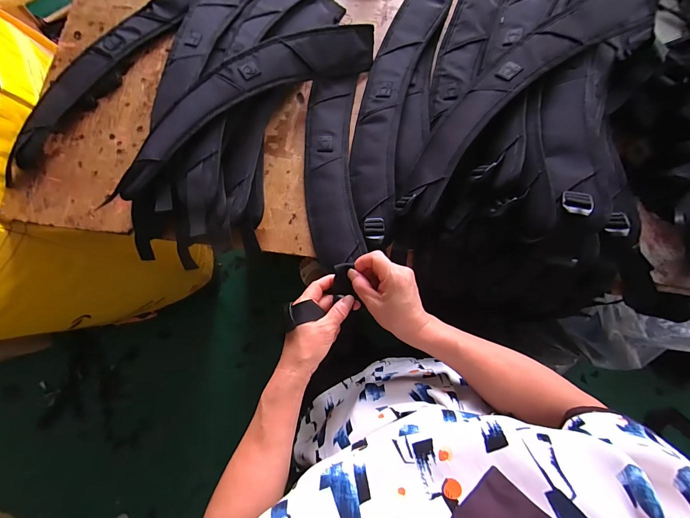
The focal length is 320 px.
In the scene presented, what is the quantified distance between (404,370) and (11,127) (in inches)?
28.72

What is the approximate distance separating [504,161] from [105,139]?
618mm

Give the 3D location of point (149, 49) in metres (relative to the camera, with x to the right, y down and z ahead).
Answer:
(-0.341, -0.365, 0.549)

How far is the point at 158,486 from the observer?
1.032 metres

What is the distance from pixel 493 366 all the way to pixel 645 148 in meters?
0.401

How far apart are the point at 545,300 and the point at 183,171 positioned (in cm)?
53.5

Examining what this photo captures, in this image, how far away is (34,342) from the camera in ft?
3.569

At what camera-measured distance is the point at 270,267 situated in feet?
3.769

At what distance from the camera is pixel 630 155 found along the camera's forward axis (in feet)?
1.539

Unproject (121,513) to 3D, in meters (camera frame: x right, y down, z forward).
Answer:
(-0.722, 0.824, 1.020)

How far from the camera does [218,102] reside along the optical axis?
17.96 inches

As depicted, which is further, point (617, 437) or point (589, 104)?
point (589, 104)

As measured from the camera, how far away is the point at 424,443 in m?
0.250

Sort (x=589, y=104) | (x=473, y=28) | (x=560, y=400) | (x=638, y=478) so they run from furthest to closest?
(x=473, y=28) > (x=589, y=104) > (x=560, y=400) > (x=638, y=478)

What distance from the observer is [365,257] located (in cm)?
37.9

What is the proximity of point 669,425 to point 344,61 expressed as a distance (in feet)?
4.512

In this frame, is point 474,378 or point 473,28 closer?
point 474,378

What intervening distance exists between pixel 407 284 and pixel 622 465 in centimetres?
21.7

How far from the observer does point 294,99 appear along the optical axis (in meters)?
0.528

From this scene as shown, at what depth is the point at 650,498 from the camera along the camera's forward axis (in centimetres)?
17.3

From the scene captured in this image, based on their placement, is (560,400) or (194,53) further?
(194,53)

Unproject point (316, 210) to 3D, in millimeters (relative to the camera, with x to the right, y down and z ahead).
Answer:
(-43, -73, 478)

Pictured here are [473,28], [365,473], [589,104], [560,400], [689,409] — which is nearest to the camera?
[365,473]
